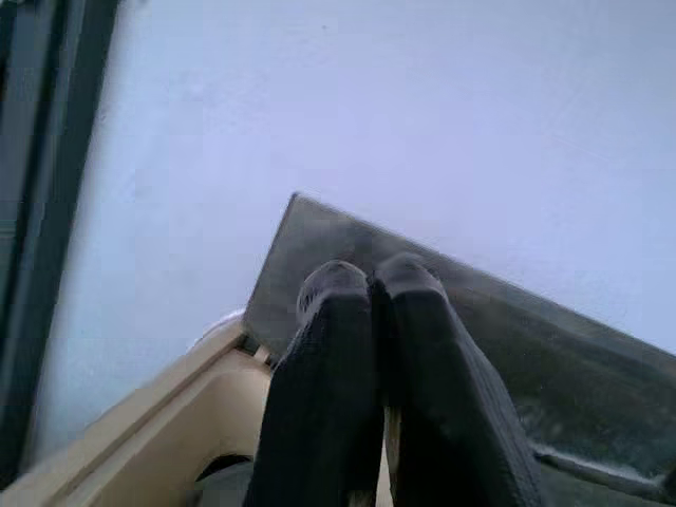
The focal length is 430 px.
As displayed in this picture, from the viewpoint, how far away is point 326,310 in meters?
0.071

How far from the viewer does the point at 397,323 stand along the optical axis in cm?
7.1

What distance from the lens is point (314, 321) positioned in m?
0.069

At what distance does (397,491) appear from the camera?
0.231ft

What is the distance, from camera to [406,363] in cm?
6.5

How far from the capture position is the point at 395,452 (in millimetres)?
68

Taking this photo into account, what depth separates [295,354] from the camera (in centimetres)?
6.6

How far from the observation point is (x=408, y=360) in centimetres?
6.5

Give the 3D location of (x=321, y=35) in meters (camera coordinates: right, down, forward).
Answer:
(-0.022, -0.241, 0.488)

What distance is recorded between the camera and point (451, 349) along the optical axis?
65 millimetres
